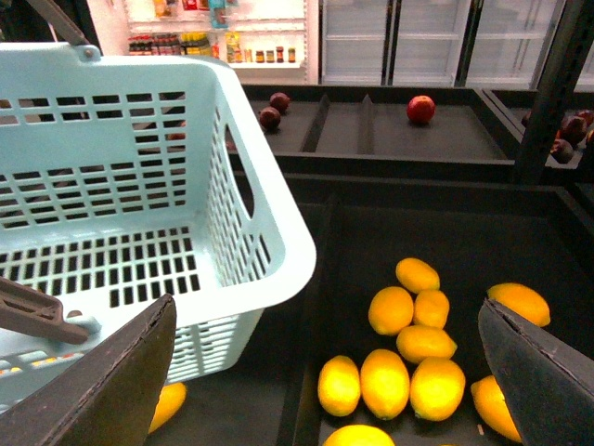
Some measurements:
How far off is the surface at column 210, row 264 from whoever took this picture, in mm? 438mm.
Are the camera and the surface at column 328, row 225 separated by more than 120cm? No.
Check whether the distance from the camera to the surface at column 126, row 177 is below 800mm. Yes.
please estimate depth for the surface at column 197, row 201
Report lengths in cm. 46.0cm.
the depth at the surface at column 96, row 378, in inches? 2.7in.
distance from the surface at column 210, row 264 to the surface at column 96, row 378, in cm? 37.6cm.
